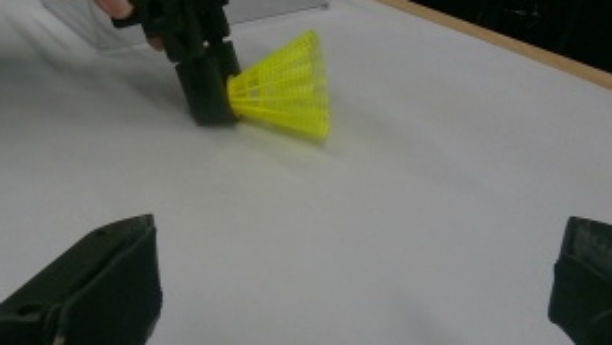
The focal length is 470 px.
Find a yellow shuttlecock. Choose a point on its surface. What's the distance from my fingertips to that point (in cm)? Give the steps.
Where the fingertips would meet: pixel (344, 241), depth: about 11.2 cm
Yellow shuttlecock: pixel (279, 91), depth: about 27.7 cm
Forward = object depth - fingertip depth = 27.7 - 11.2 = 16.5 cm
Right of the fingertips: about -2.6 cm
Down from the fingertips: about -7.9 cm
Total distance = sqrt(forward^2 + right^2 + down^2) = sqrt(16.5^2 + (-2.6)^2 + (-7.9)^2) = 18.5 cm
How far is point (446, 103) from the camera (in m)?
0.345
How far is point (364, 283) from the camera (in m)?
0.210
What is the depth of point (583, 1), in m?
1.339
